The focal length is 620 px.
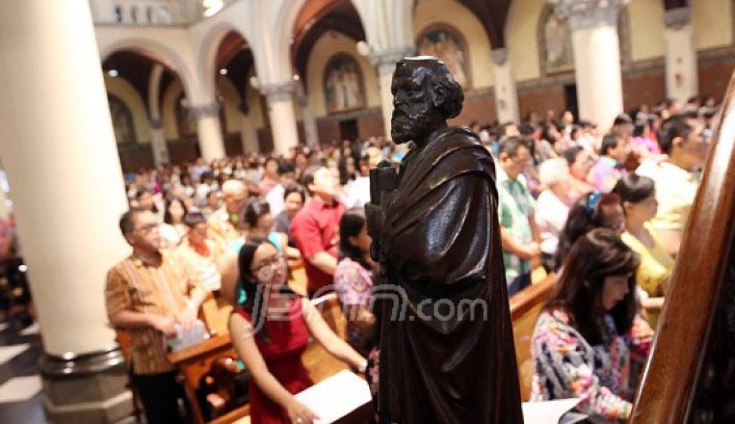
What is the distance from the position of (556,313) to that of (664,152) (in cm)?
377

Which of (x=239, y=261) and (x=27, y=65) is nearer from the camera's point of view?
(x=239, y=261)

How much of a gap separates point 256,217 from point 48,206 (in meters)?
1.41

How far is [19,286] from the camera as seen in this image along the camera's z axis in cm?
770

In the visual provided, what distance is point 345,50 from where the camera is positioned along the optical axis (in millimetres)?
24234

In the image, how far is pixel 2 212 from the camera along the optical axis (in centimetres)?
918

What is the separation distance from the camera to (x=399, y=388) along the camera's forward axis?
1387 millimetres

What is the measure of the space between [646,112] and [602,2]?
7.21ft

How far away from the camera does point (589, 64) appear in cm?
962

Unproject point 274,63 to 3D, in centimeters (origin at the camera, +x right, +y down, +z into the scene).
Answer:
(-254, -407, 1697)

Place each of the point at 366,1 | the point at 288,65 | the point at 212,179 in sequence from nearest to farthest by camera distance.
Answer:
the point at 212,179 < the point at 366,1 < the point at 288,65

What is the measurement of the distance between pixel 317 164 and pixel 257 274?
468cm

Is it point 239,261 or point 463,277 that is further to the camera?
point 239,261

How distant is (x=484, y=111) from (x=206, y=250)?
51.3 feet

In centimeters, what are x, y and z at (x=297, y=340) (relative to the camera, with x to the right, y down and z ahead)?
(-32, 59, 284)

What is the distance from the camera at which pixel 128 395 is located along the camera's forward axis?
14.5 ft

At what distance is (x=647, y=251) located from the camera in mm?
3324

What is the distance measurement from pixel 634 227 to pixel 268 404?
2.16 metres

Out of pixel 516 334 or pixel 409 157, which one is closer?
pixel 409 157

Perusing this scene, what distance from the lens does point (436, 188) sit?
1.32m

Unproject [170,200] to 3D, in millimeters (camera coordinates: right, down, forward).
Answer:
(-2183, -122, 6848)

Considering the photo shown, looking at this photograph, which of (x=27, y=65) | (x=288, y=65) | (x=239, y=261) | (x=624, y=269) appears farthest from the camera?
(x=288, y=65)

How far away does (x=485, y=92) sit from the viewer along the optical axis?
1944 cm
